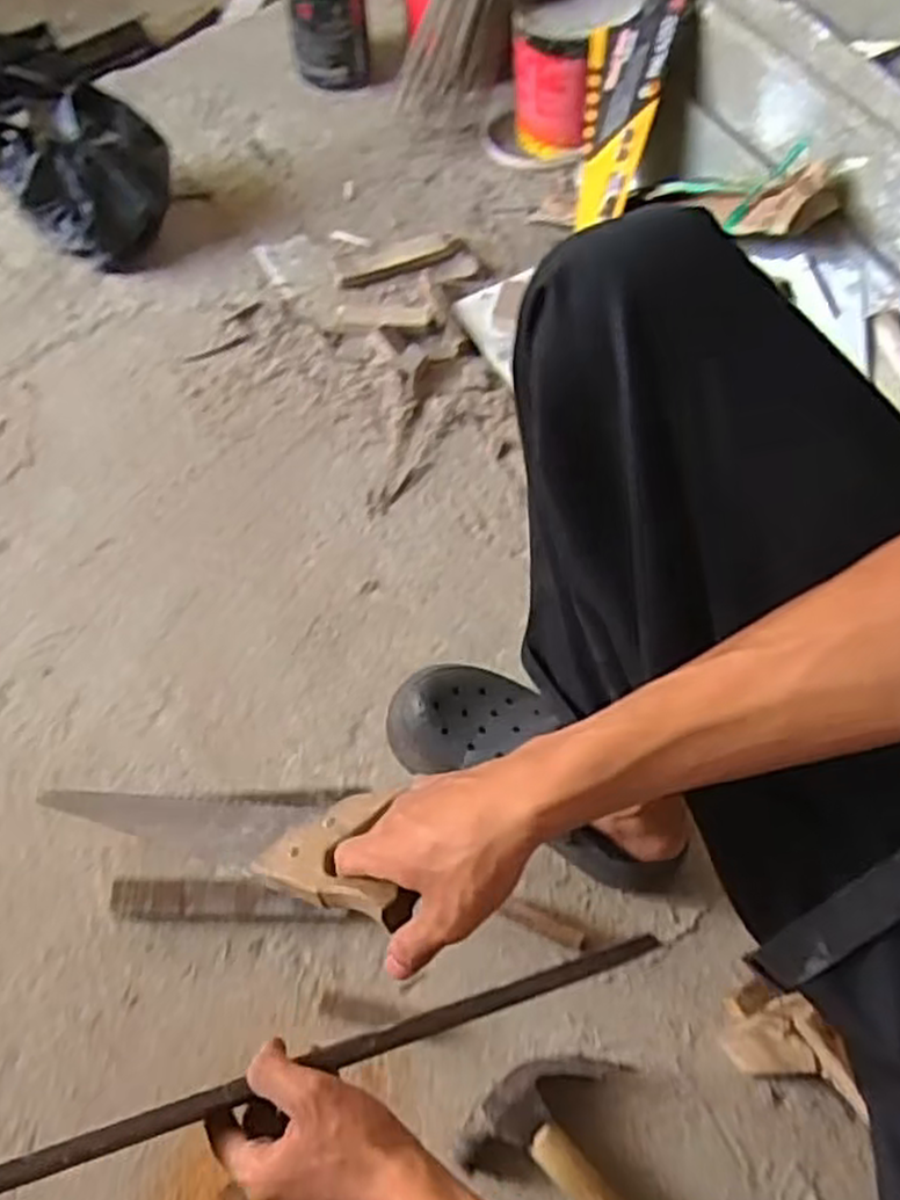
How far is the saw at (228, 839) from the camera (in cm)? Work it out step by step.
Endpoints: (40, 798), (412, 896)
True size ≈ 26.2 cm
Size in pixels = sqrt((412 - 40)^2 + (896 - 798)^2) = 385 px
Focal length ≈ 890 px
Distance = focal length * true size / size in pixels = 890 * 26.2 / 385 = 60.6 cm
